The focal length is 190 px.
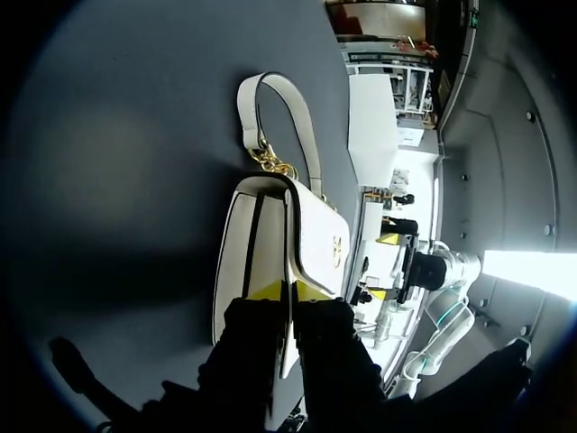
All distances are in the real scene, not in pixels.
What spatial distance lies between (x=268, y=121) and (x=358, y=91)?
0.539 meters

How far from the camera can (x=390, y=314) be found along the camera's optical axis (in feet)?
4.875

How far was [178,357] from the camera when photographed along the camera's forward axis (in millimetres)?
89

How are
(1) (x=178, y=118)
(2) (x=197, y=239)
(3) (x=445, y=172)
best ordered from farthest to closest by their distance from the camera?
(3) (x=445, y=172) > (2) (x=197, y=239) > (1) (x=178, y=118)

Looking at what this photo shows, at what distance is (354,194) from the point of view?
735 millimetres

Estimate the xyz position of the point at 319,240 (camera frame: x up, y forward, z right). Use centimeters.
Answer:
(-2.0, 14.5, 2.4)

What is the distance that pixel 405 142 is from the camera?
3955 mm

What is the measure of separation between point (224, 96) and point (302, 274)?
131 millimetres

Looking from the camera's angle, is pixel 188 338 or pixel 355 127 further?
pixel 355 127

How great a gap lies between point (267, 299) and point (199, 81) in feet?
0.433

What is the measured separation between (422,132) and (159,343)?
4943 millimetres

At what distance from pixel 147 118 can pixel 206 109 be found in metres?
0.041

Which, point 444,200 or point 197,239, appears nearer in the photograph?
point 197,239

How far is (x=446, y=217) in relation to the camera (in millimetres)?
3522

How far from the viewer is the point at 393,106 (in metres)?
0.456

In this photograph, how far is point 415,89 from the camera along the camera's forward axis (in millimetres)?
2344

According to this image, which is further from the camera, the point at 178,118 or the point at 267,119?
the point at 267,119

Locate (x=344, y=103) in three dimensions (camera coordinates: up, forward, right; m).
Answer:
(0.322, 0.467, 0.163)

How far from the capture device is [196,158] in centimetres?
10.1

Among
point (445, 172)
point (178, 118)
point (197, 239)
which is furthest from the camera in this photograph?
point (445, 172)

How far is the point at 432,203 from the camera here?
13.462 feet

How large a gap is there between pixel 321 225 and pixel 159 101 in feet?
0.464

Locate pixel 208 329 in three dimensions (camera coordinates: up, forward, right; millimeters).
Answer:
(-88, 118, -61)
